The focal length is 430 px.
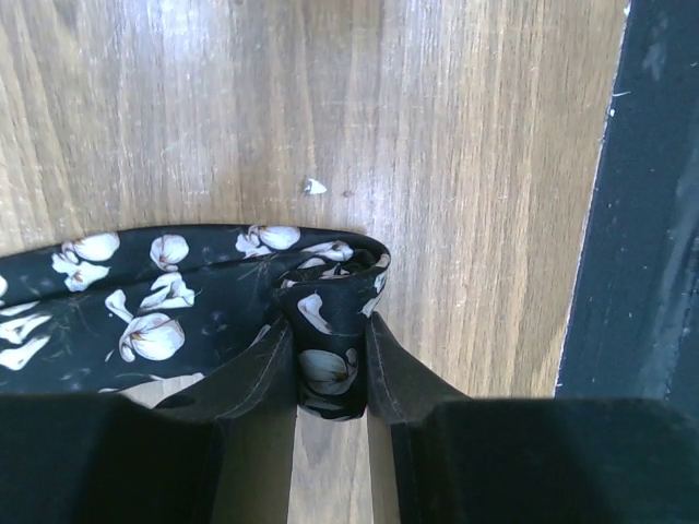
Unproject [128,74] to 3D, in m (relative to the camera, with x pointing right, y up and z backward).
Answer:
(-0.067, 0.058, -0.127)

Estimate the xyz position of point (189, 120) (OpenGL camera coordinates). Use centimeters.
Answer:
(-5.1, 4.6, -13.4)

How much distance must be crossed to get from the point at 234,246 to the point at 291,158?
0.114ft

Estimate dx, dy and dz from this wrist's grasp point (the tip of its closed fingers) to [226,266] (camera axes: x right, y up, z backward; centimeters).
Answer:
(-3.5, 1.9, 0.9)

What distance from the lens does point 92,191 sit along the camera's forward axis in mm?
134

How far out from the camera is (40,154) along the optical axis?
0.420 feet

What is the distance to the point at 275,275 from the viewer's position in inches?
5.58

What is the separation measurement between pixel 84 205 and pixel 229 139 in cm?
5.1

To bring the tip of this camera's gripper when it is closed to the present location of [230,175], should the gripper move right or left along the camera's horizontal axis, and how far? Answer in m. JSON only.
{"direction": "left", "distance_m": 0.034}

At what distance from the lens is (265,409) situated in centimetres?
8.1

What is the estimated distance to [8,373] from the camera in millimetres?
135

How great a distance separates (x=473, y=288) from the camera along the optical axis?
0.171m

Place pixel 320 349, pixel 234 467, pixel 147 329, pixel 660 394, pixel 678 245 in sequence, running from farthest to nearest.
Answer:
pixel 660 394 > pixel 678 245 > pixel 147 329 > pixel 320 349 > pixel 234 467

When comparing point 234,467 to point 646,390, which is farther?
point 646,390

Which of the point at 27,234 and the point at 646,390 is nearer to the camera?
the point at 27,234

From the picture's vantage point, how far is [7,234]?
0.434 feet

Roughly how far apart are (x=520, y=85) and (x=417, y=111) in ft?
0.130

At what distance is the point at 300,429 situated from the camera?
17.4 cm

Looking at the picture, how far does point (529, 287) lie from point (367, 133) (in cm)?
9.2

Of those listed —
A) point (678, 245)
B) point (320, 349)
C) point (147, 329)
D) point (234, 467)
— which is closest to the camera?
point (234, 467)

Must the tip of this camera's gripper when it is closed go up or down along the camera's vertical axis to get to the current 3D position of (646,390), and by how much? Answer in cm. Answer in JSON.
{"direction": "down", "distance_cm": 4.1}

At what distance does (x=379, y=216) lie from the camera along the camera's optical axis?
0.509ft

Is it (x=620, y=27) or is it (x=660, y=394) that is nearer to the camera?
(x=620, y=27)

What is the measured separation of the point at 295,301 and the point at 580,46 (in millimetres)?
137

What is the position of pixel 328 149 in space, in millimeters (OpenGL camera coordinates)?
(-8, 40, -145)

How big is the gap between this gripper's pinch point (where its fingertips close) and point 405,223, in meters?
0.044
